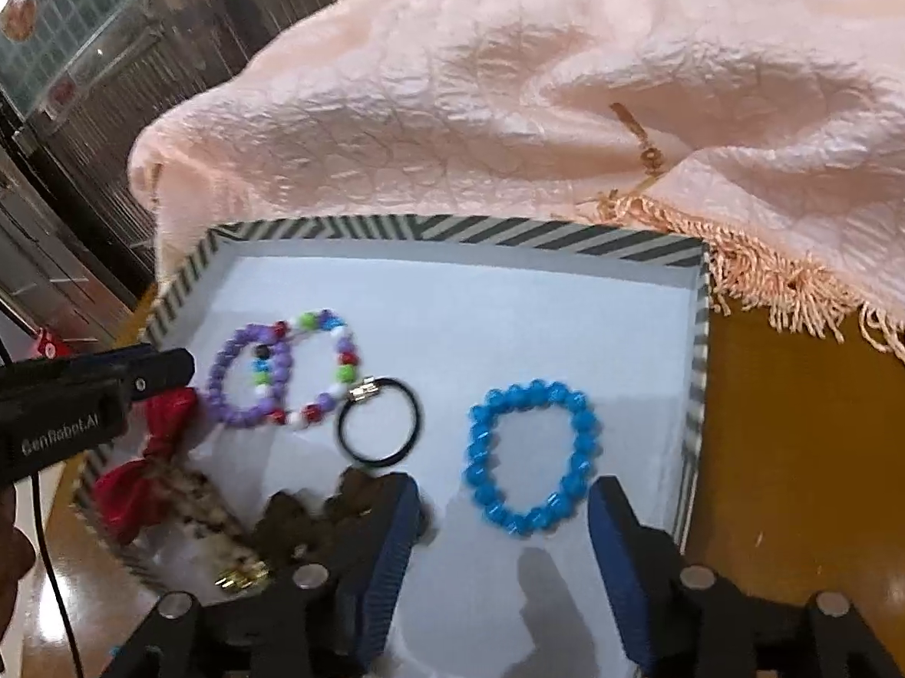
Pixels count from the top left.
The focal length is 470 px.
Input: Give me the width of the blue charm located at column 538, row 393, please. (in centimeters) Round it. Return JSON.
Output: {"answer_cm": 5}
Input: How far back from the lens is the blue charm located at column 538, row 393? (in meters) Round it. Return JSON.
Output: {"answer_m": 0.20}
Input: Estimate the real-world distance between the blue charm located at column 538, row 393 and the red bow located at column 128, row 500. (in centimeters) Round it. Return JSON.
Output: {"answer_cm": 24}
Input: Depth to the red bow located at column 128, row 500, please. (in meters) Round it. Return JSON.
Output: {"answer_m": 0.20}
